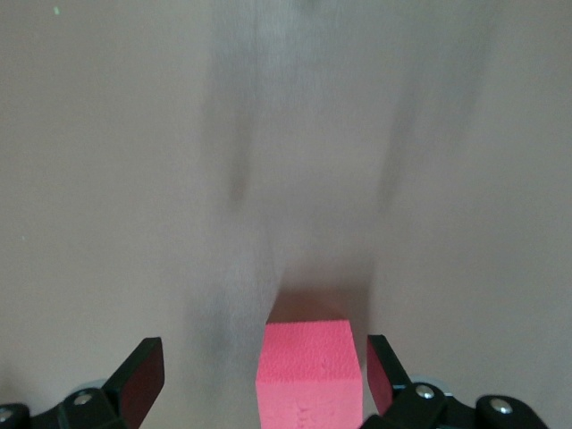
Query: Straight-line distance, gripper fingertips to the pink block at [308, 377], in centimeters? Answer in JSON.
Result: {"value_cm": 4.2}
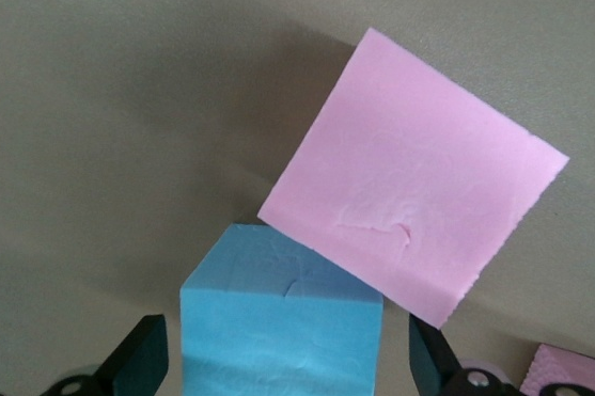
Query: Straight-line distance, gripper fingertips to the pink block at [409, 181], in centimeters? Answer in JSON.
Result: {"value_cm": 8.6}
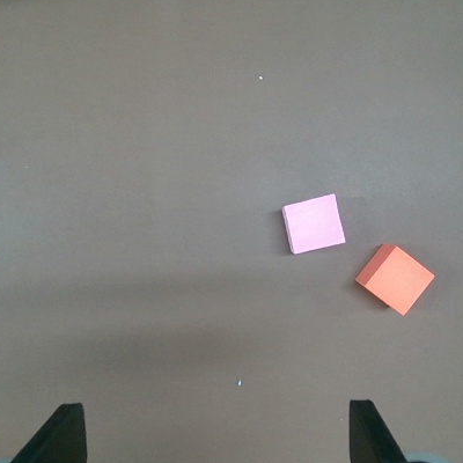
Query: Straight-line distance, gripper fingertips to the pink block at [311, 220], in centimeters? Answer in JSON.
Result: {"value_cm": 39.5}
